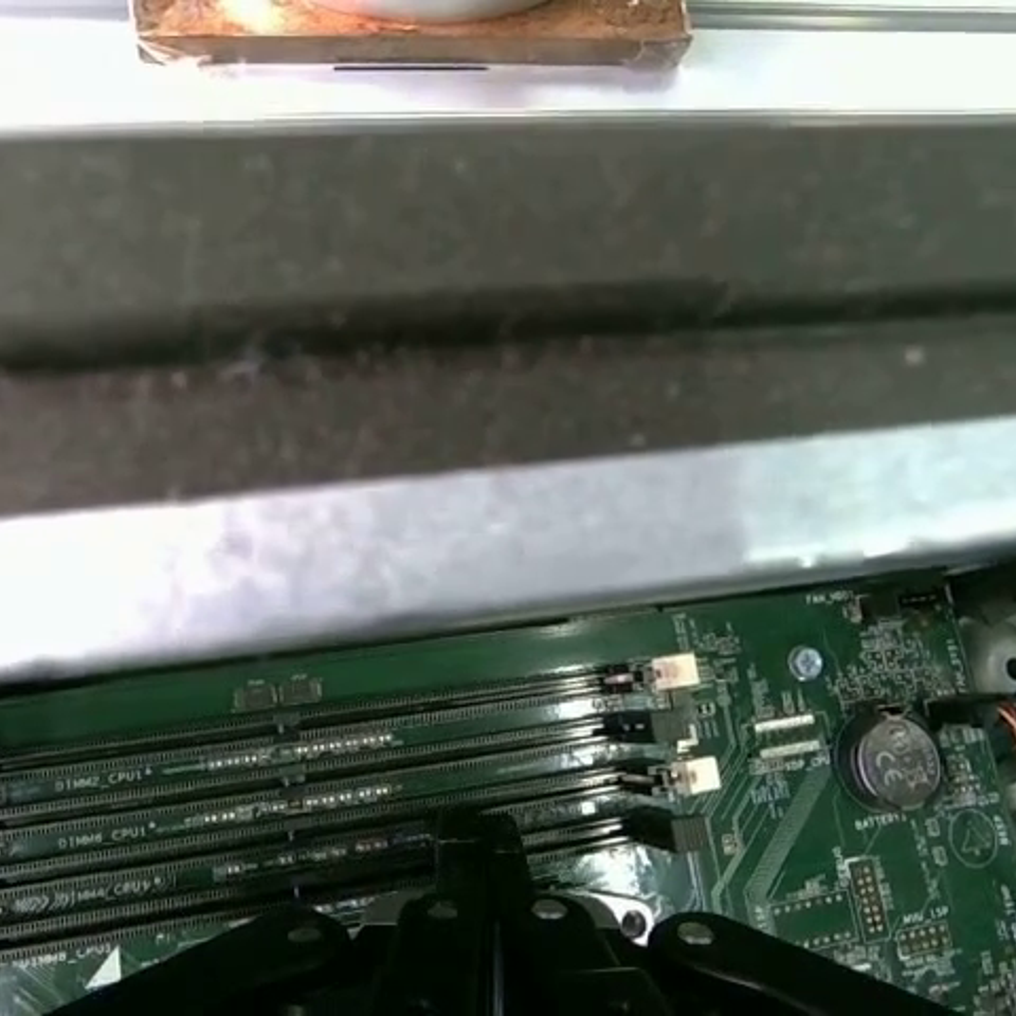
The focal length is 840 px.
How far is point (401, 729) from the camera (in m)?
0.172
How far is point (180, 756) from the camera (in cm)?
16.4
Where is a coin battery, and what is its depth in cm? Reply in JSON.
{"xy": [890, 750], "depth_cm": 18.4}
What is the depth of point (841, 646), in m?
0.194
